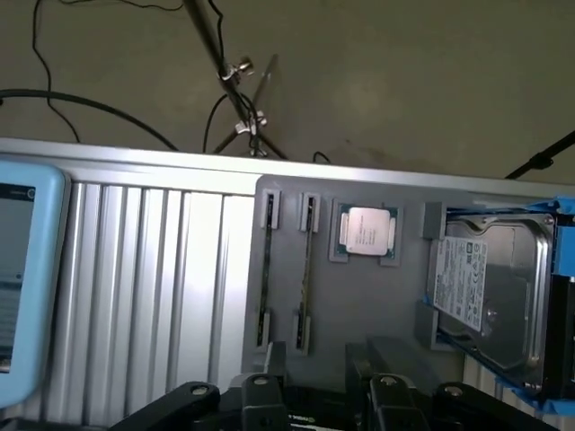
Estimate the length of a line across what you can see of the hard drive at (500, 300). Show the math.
Physical span ~ 9.9 cm
Edge pixels: (499, 375), (502, 214)
Span in pixels = sqrt((502 - 499)**2 + (375 - 214)**2) = 161 px
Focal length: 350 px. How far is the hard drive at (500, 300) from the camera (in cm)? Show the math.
Depth = focal length * physical span / span in pixels = 350 * 9.9 / 161 = 21.5 cm
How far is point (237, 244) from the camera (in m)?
0.343
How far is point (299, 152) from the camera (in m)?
1.200
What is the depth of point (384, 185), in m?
0.336
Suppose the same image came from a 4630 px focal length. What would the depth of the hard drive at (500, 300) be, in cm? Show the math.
Depth = focal length * physical span / span in pixels = 4630 * 9.9 / 161 = 284.7 cm
